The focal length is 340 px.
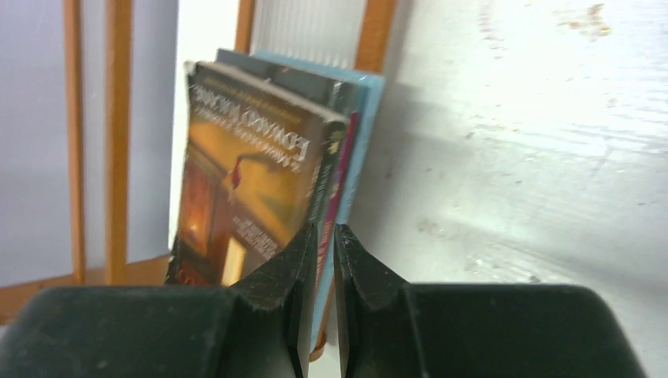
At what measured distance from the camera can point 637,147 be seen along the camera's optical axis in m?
0.147

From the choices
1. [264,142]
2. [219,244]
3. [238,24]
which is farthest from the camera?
[238,24]

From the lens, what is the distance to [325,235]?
0.755 feet

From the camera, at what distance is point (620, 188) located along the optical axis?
0.152 metres

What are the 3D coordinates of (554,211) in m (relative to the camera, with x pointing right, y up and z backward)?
(0.113, -0.012, -0.172)

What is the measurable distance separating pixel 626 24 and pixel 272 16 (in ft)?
0.853

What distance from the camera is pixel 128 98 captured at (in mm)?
170

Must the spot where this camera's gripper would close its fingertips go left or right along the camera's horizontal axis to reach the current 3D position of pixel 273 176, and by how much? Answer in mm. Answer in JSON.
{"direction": "left", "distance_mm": 30}

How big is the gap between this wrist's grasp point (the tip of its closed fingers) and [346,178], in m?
0.078

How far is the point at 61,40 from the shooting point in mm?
463

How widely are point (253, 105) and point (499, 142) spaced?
141mm

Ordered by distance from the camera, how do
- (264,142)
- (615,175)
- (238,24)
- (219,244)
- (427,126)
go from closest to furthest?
(615,175) < (264,142) < (427,126) < (219,244) < (238,24)

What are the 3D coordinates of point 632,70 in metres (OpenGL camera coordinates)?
(0.131, 0.051, -0.147)

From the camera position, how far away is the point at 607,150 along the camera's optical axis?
6.09 inches

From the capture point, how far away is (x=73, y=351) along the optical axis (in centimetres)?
3.0

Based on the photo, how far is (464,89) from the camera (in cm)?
20.2

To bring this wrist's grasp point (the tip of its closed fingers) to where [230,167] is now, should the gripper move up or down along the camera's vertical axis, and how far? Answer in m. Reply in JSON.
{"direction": "up", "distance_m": 0.032}

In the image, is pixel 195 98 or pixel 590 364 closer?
pixel 590 364

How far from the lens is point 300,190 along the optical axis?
0.185 meters

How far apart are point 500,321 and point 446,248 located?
19.5 centimetres

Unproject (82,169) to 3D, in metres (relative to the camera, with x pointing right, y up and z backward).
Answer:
(-0.198, 0.015, -0.269)

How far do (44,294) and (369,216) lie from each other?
234 millimetres

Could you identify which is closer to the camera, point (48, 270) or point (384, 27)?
point (384, 27)

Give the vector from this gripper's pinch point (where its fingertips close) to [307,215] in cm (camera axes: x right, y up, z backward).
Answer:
(-1.0, 0.3, -4.0)

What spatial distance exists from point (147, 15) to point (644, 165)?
0.612 metres

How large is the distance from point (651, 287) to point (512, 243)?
0.189 ft
